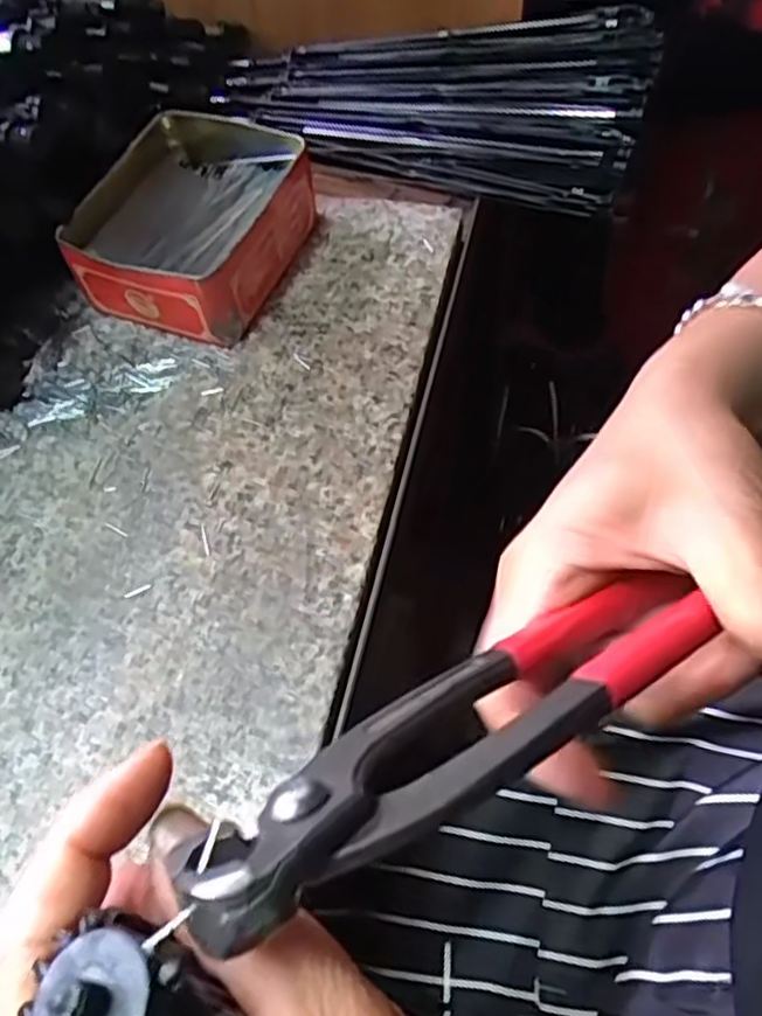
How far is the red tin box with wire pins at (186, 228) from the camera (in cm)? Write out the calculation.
Edges: (256, 124), (125, 320)
Actual size ≈ 12.8 cm
Size in the image = sqrt((256 - 125)^2 + (320 - 124)^2) = 236 px
Focal length ≈ 760 px
Distance = focal length * actual size / size in the image = 760 * 12.8 / 236 = 41.2 cm
